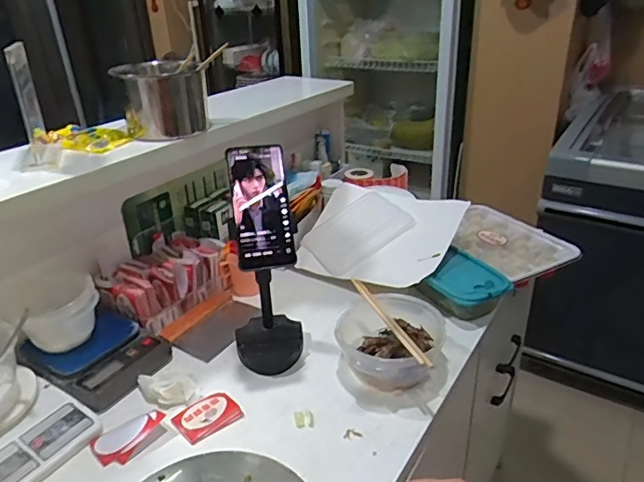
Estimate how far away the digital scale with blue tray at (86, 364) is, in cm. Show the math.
Edges: (18, 350), (171, 357)
True size across the line of sight: about 22.7 cm
Size in the image = sqrt((171 - 18)^2 + (357 - 350)^2) = 153 px
Focal length: about 510 px
Distance from the camera = focal length * true size / size in the image = 510 * 22.7 / 153 = 75.7 cm
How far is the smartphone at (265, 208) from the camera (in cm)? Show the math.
Edges: (251, 146), (270, 269)
True size across the line of sight: about 16.1 cm
Size in the image = sqrt((270 - 251)^2 + (269 - 146)^2) = 124 px
Distance from the camera = focal length * true size / size in the image = 510 * 16.1 / 124 = 66.2 cm
